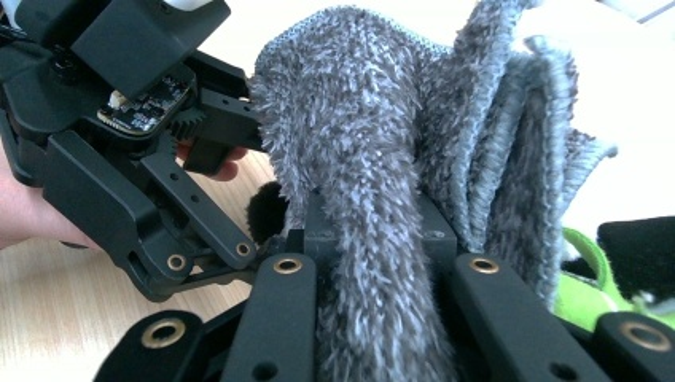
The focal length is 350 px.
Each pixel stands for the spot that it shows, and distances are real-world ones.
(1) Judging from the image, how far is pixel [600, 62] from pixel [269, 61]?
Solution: It's about 32.4 centimeters.
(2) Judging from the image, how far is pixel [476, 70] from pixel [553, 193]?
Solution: It's about 3.6 centimeters.
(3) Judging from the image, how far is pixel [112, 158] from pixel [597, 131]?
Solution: It's about 31.4 centimeters.
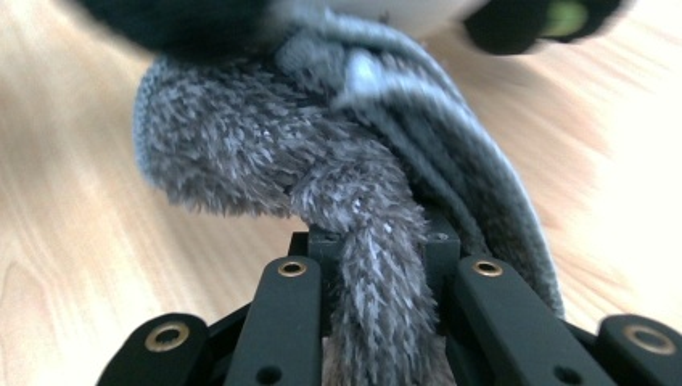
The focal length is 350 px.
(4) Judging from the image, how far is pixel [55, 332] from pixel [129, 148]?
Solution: It's about 10.2 centimeters.
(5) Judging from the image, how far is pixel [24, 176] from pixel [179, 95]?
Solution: It's about 18.0 centimeters.
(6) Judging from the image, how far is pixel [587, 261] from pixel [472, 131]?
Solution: It's about 11.5 centimeters.
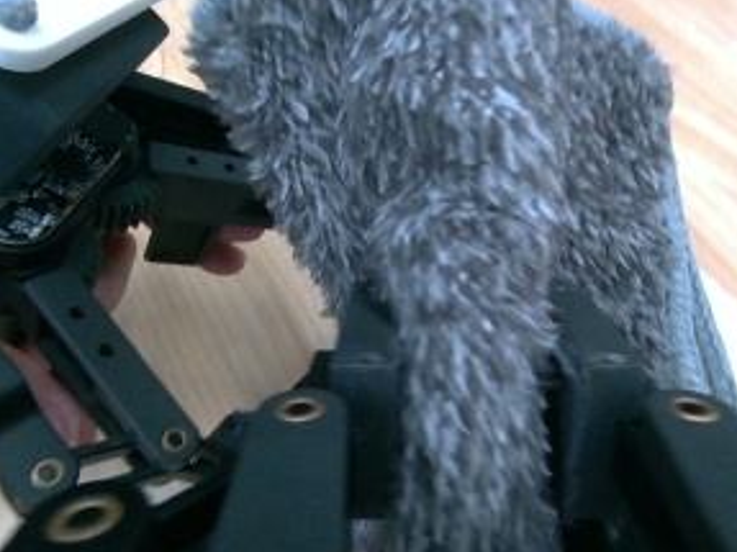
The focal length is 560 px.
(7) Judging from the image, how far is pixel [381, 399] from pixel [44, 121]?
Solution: It's about 7.4 centimeters.
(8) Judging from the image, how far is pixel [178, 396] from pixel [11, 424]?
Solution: It's about 13.5 centimeters.
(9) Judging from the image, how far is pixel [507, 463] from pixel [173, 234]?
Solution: It's about 13.7 centimeters.
